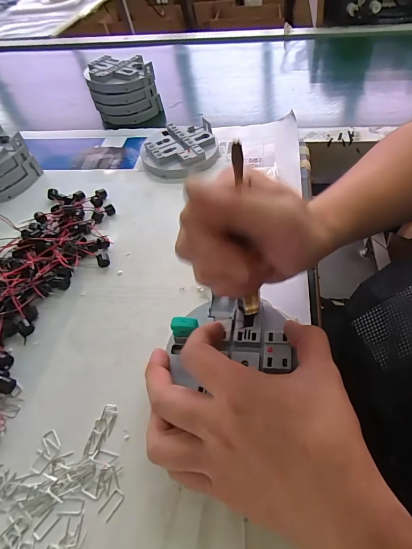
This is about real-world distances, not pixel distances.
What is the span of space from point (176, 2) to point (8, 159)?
2.331 metres

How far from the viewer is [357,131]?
1.448 feet

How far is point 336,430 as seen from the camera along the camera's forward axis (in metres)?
0.183

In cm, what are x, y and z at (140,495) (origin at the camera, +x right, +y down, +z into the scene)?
(-3.9, 14.1, 23.7)

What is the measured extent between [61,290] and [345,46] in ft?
2.611

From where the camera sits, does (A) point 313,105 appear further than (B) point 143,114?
Yes

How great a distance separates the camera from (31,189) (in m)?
0.470

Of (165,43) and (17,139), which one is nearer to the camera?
(17,139)

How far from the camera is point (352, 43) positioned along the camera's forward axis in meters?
0.700

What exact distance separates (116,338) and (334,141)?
0.375 meters

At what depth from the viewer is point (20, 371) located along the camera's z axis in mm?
304

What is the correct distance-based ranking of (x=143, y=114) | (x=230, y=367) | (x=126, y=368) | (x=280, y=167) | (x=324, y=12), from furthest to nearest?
(x=324, y=12)
(x=143, y=114)
(x=280, y=167)
(x=126, y=368)
(x=230, y=367)

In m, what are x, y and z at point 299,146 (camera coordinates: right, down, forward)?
(0.131, -0.177, 0.439)

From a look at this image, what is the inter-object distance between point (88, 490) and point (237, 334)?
0.139 m

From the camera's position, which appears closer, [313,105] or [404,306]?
[404,306]

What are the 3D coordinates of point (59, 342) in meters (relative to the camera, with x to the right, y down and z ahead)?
(-0.122, 0.056, 0.315)

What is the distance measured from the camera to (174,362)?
10.72 inches

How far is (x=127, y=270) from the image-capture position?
0.352 meters

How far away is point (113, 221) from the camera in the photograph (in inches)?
15.72

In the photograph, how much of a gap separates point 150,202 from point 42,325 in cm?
17.5

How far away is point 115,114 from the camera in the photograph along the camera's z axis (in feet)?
1.775

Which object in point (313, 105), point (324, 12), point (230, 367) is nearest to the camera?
point (230, 367)

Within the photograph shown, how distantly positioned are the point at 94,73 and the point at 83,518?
0.545m
